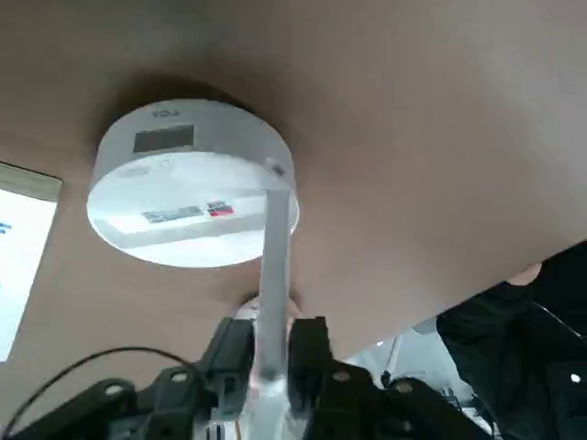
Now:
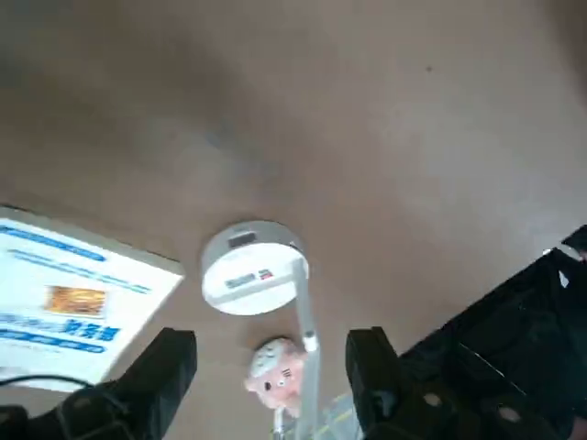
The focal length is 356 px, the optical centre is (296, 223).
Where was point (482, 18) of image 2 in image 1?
out of view
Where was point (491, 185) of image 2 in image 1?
out of view
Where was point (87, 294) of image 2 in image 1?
out of view
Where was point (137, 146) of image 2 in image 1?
out of view
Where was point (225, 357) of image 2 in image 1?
[197, 313]
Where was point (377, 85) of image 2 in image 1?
out of view
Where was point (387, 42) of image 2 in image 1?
out of view
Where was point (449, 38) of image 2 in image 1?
out of view
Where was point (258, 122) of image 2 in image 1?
out of view
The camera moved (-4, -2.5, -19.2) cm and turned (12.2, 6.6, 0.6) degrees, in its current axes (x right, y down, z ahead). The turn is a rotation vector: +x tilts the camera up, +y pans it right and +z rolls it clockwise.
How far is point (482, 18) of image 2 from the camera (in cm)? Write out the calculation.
Match in image 1: out of view, so can't triangulate
Estimated depth ≈ 30.3 cm
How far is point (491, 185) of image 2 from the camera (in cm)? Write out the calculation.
Match in image 1: out of view, so can't triangulate
Estimated depth ≈ 44.2 cm
